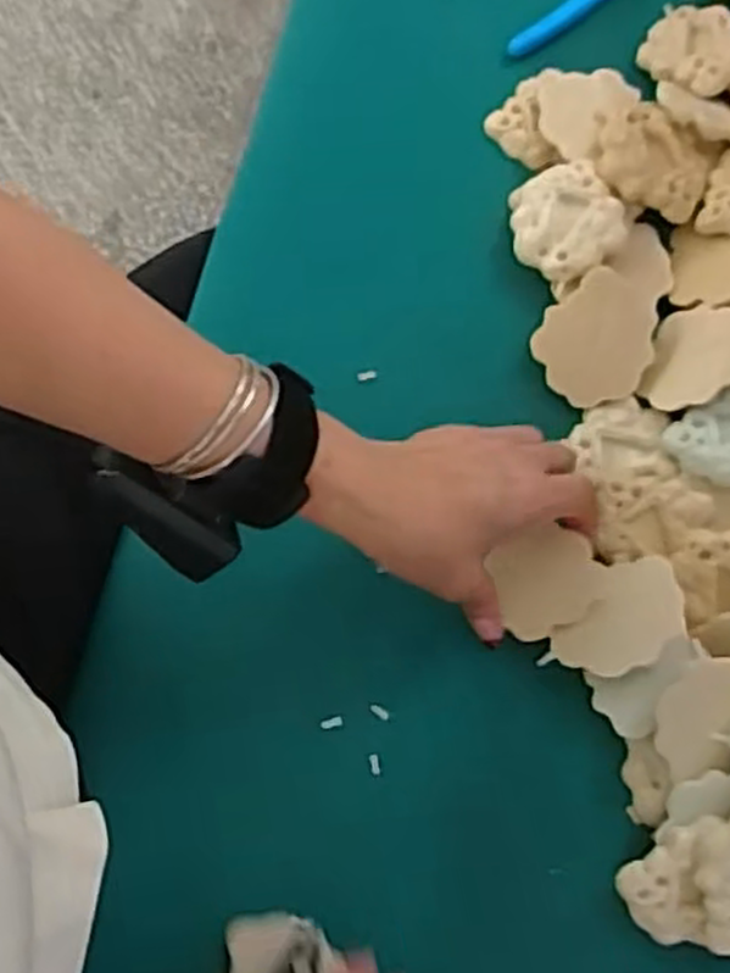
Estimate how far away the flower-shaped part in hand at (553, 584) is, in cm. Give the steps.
Edge pixels: (503, 623), (605, 568)
Real size ≈ 5.6 cm
Size in pixels = √((605 - 503)² + (623 - 568)²) = 116 px
Focal length ≈ 970 px
Depth = focal length · real size / size in pixels = 970 · 5.6 / 116 = 46.8 cm
